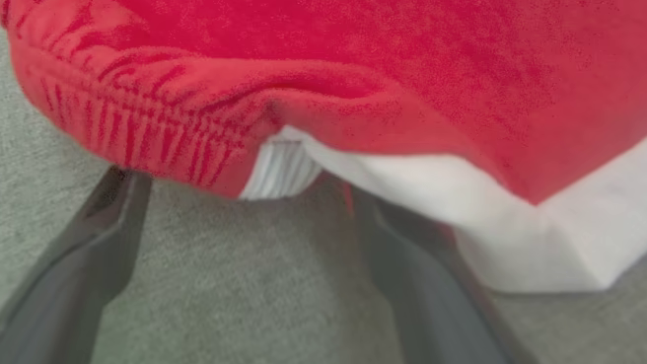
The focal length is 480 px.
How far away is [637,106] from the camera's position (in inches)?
5.27

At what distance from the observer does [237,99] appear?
7.8cm

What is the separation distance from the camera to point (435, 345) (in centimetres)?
7.2

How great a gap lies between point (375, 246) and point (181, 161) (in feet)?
0.124

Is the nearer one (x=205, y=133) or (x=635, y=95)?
(x=205, y=133)

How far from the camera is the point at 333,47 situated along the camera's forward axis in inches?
4.47

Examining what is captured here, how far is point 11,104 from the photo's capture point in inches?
5.17

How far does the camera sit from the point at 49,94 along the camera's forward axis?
8.2 centimetres

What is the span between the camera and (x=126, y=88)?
0.254 feet

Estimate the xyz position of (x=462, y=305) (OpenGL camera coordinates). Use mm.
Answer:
(20, -17, -74)

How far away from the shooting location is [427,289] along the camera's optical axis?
0.077m

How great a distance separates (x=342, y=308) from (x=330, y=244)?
0.015 metres

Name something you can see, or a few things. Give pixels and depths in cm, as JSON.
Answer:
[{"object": "red elastic hem", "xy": [146, 116], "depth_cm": 7.9}]

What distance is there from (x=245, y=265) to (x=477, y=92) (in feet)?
0.228

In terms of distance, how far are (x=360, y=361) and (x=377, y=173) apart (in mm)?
45

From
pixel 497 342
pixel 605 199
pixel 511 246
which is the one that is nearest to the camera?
pixel 497 342

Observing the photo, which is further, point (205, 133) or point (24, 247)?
point (24, 247)

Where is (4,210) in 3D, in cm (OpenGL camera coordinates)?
(-8.1, -0.8, -11.1)
